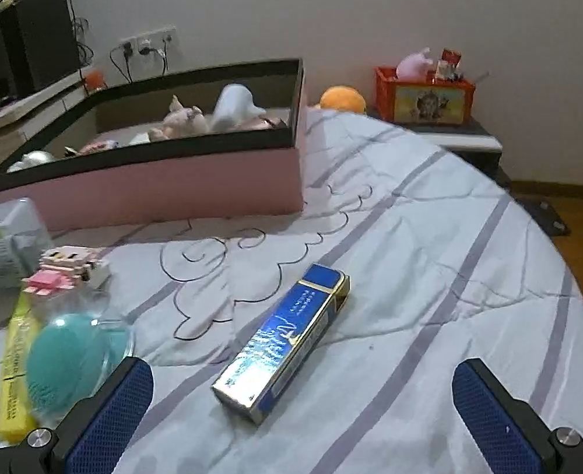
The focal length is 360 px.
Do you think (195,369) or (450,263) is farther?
(450,263)

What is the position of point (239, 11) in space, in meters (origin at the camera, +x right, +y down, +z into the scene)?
(-0.187, -0.803, 1.086)

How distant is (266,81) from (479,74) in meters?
1.19

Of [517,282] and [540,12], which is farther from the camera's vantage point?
[540,12]

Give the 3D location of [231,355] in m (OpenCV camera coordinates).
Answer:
(-0.026, 0.051, 0.148)

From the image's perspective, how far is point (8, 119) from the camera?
0.78 meters

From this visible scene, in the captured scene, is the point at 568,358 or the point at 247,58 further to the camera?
the point at 247,58

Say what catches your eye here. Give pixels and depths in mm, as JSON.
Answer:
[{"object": "red crate", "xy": [424, 97], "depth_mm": 1054}, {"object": "striped quilt", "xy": [365, 473], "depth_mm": 101}, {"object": "shiny blue-and-gold box", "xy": [284, 351], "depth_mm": 133}]

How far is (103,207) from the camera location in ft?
0.75

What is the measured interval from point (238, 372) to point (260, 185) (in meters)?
0.12

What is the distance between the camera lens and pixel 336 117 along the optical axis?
0.35m

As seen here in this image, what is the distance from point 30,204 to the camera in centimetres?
17.9

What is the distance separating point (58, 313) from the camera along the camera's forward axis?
0.14 m

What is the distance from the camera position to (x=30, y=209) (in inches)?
7.02

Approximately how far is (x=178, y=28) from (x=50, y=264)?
1.26 metres

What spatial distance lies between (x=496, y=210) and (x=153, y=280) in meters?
0.22

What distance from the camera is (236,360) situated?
132 millimetres

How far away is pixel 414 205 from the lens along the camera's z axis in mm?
220
